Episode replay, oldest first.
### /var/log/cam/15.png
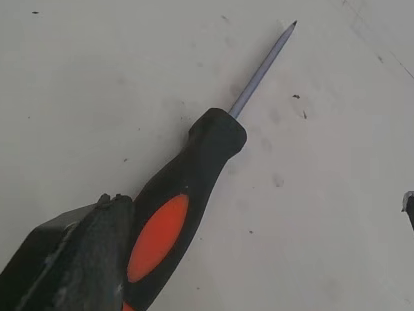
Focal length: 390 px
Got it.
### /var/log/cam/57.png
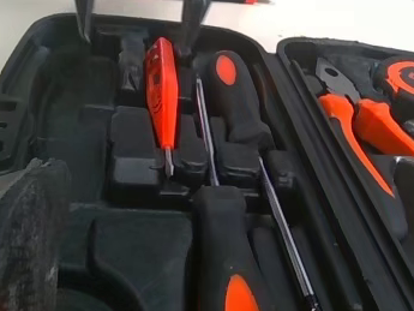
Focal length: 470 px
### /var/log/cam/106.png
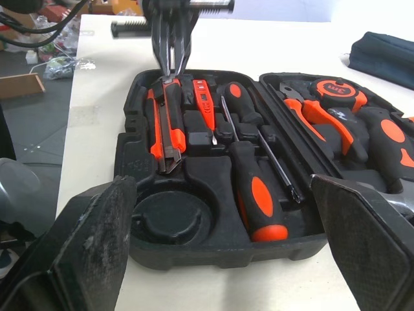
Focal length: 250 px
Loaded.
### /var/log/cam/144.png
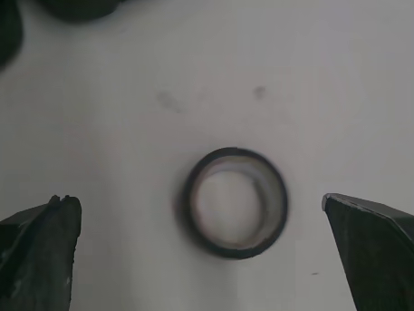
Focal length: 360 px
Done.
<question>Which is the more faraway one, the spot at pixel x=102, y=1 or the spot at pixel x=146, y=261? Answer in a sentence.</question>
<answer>Looking at the spot at pixel x=102, y=1 and the spot at pixel x=146, y=261, the one further back is the spot at pixel x=102, y=1.</answer>
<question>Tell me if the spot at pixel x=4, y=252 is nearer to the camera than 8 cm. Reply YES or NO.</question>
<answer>YES</answer>
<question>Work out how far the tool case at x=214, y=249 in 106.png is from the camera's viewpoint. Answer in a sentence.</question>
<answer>The picture puts the tool case at x=214, y=249 in 106.png at a depth of 12.7 cm.</answer>
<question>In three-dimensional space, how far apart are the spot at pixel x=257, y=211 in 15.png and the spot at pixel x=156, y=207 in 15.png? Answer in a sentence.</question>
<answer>A string stretched from the spot at pixel x=257, y=211 in 15.png to the spot at pixel x=156, y=207 in 15.png would measure 6.2 cm.</answer>
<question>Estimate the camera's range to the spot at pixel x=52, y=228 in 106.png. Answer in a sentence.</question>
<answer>The range from the camera to the spot at pixel x=52, y=228 in 106.png is 5.8 cm.</answer>
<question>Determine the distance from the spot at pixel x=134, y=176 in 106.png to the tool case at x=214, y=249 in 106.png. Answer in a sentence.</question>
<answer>Going straight from the spot at pixel x=134, y=176 in 106.png to the tool case at x=214, y=249 in 106.png covers 7.5 cm.</answer>
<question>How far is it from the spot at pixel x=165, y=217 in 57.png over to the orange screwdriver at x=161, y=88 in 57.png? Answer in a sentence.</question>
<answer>The actual distance between the spot at pixel x=165, y=217 in 57.png and the orange screwdriver at x=161, y=88 in 57.png is close to 8.2 cm.</answer>
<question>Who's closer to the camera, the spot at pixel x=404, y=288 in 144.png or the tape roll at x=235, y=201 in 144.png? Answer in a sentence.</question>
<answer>Between the spot at pixel x=404, y=288 in 144.png and the tape roll at x=235, y=201 in 144.png, the one that comes first in depth is the spot at pixel x=404, y=288 in 144.png.</answer>
